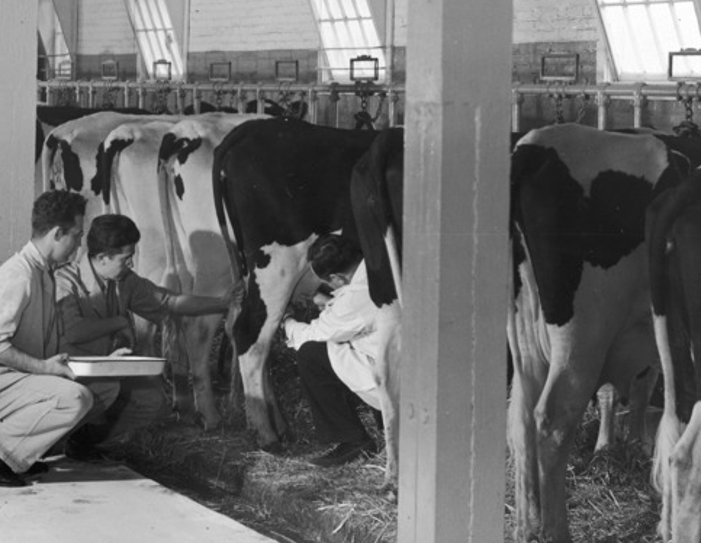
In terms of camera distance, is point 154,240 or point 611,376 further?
point 154,240

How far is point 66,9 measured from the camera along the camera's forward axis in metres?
19.9

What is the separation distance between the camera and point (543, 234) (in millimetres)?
5558

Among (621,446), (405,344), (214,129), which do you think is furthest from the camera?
(214,129)

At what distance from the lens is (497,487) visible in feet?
14.1

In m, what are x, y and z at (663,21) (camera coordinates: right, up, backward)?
(2.37, 1.89, -12.07)

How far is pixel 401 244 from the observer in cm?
599

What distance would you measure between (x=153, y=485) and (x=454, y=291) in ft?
8.88

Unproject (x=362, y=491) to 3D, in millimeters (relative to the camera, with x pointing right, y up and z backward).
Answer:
(44, -856, -6236)

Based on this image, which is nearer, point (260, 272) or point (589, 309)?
point (589, 309)

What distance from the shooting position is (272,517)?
636 centimetres

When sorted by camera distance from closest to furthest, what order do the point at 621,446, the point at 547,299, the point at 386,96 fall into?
the point at 547,299
the point at 621,446
the point at 386,96

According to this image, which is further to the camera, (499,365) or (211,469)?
(211,469)

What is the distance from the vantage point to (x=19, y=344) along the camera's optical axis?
21.0 ft

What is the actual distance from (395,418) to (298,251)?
1.18 meters

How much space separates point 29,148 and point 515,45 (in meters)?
6.48

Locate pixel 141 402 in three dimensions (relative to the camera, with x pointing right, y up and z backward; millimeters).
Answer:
(-888, -558, -6748)

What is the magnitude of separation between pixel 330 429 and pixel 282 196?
43.7 inches

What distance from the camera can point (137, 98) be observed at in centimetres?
1813

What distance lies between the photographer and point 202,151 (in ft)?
25.9

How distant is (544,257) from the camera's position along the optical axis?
18.2 feet

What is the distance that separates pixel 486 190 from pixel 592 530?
183 cm

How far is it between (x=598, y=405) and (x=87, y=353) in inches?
91.0
